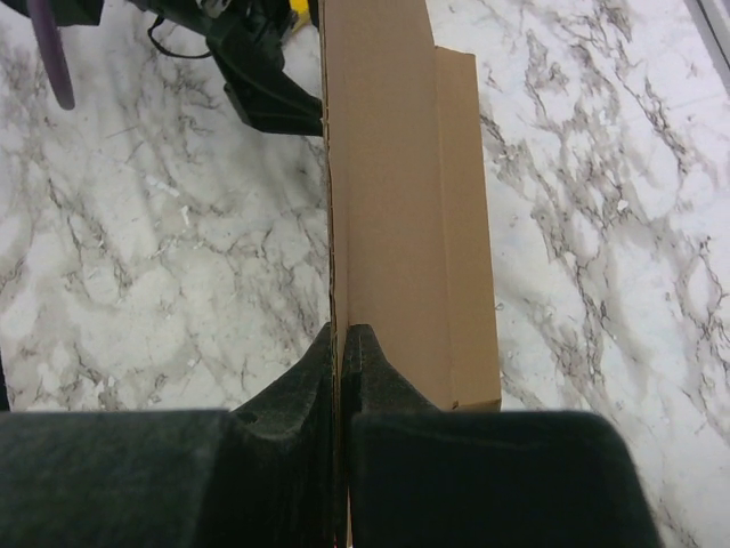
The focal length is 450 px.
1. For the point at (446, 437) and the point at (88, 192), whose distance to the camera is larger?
The point at (88, 192), I'd say.
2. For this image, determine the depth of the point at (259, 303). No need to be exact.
Roughly 384 mm.
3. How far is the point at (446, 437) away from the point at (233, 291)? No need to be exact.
It comes to 373 mm.
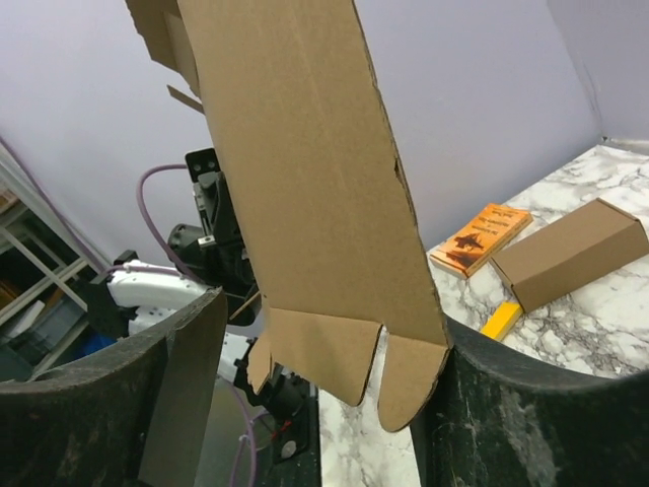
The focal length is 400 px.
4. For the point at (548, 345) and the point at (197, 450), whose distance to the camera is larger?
The point at (548, 345), I'd say.
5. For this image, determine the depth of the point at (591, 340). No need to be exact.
Roughly 480 mm.
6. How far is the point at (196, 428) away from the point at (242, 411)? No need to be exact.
It comes to 711 mm.
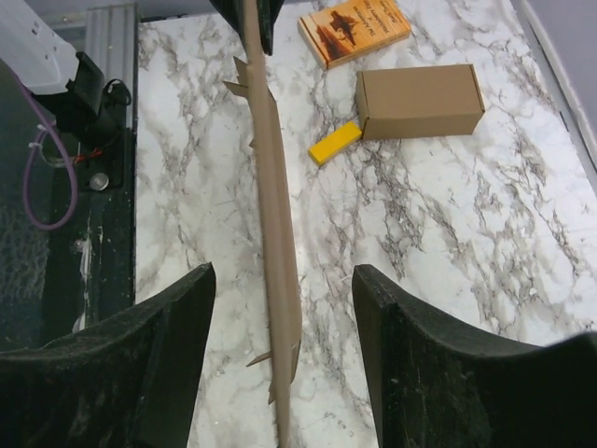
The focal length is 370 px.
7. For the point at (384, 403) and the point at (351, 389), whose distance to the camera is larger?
The point at (351, 389), I'd say.
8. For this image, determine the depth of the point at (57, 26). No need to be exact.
Roughly 687 mm.
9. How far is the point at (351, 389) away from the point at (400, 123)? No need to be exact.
It comes to 387 mm.
